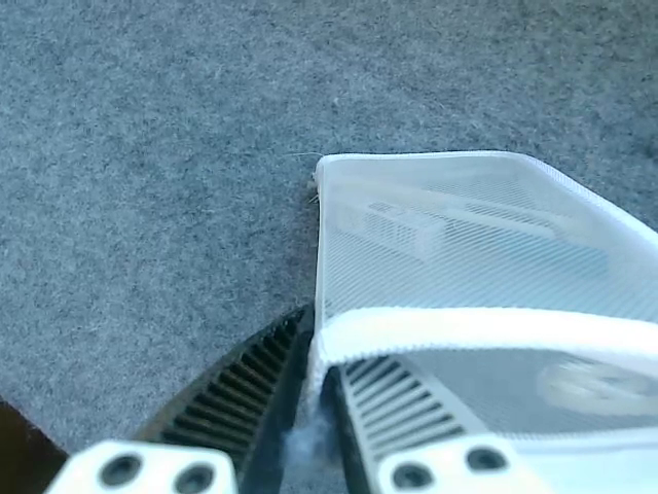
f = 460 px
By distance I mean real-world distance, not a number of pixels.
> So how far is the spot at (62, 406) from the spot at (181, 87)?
21.7 centimetres
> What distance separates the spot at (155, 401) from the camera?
27.7 centimetres
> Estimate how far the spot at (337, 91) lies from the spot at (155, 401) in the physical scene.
22.4 centimetres
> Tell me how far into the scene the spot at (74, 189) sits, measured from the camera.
31.3 centimetres
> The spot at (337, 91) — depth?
30.7 centimetres
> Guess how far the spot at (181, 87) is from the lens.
32.1 centimetres
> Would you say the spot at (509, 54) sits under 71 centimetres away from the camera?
yes
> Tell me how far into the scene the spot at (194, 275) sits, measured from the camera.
29.0 centimetres
